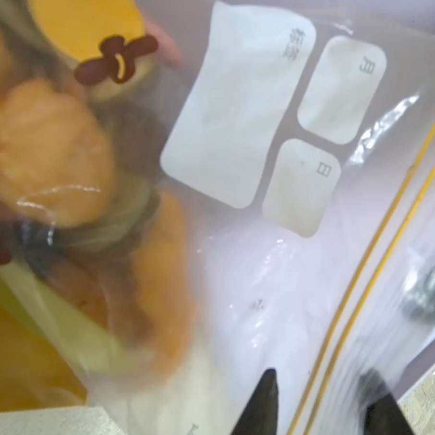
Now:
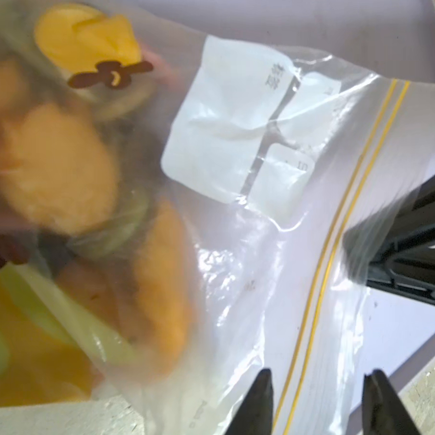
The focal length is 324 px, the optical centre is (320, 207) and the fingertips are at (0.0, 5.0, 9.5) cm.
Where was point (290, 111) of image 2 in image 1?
[313, 95]
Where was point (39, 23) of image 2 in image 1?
out of view
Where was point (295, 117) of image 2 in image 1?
[320, 105]
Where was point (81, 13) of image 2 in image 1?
out of view
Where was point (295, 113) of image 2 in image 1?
[320, 99]
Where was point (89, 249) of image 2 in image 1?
[82, 246]
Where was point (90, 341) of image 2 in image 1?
[76, 351]
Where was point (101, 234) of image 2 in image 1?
[95, 228]
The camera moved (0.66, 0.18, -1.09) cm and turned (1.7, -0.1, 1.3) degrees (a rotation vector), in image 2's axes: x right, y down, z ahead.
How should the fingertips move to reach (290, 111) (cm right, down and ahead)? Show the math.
Match in image 1: (313, 95)
Lens distortion: small
Without the rotation = (313, 95) rotated by (-1.7, 0.1, -1.3) degrees = (311, 106)
Parallax in x = 311 - 290 = 21 px
Pixels from centre = 311 - 320 = -9 px
Depth = (focal length * move right - pixels from centre * move ahead) / parallax = (324 * 0.66 - (-9) * (-1.09)) / 21 = (213.84 - 9.81) / 21 = 204.03 / 21 = 9.7 cm
Right of the camera ≈ -0.9 cm
Down from the camera ≈ -2.7 cm
From the fingertips = (right, down, depth) - fingertips = (-0.9, -2.7, 9.7) - (0.0, 5.0, 9.5) = (-0.9, -7.7, 0.2) cm
If I closed now, would that point be between the fingertips? no
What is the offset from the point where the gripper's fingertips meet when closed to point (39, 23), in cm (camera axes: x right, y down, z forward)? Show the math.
Match in image 1: out of view, so can't triangulate
Depth ≈ 9.9 cm
Right of the camera ≈ -8.7 cm
Down from the camera ≈ -5.3 cm
From the fingertips = (right, down, depth) - fingertips = (-8.7, -5.3, 9.9) - (0.0, 5.0, 9.5) = (-8.7, -10.3, 0.4) cm
If I closed now, would that point be between the fingertips? no
